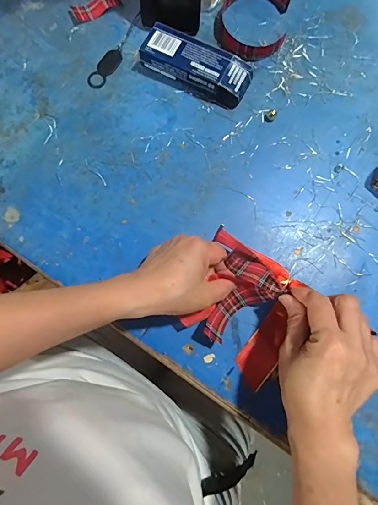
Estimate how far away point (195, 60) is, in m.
0.45
